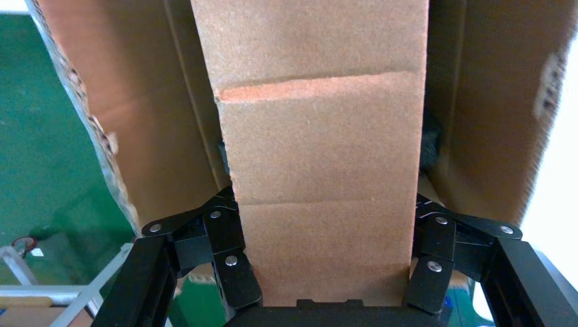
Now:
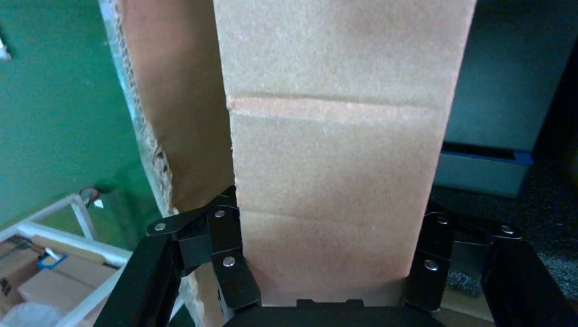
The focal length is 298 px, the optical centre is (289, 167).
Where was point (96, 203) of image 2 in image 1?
[34, 252]
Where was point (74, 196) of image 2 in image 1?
[6, 248]
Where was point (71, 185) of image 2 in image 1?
[1, 239]
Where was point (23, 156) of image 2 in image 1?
out of view
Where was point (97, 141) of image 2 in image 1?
[26, 185]
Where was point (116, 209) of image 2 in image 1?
[59, 253]
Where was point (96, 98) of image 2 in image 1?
[18, 140]
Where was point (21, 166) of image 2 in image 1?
out of view
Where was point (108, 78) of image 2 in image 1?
[28, 118]
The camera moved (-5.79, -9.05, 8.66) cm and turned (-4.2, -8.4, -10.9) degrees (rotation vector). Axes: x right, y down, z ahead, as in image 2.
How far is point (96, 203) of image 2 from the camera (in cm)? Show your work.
Match in image 1: (34, 252)
Lens distortion: small
Corrected for the turn = (34, 252) rotated by (4.2, 8.4, 10.9) degrees = (96, 182)
Shift in y = 182 - 203 = -21 px
Pixels from centre = 182 - 167 = 15 px
Depth = (focal length × move down - pixels from centre × move ahead) / shift = (298 × (-9.05) - 15 × 8.66) / (-21) = (-2696.9 - 129.9) / (-21) = -2826.8 / (-21) = 134.6 cm
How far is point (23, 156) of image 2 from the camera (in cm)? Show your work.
Match in image 1: out of view, so can't triangulate
Depth by eye ≈ 138.0 cm
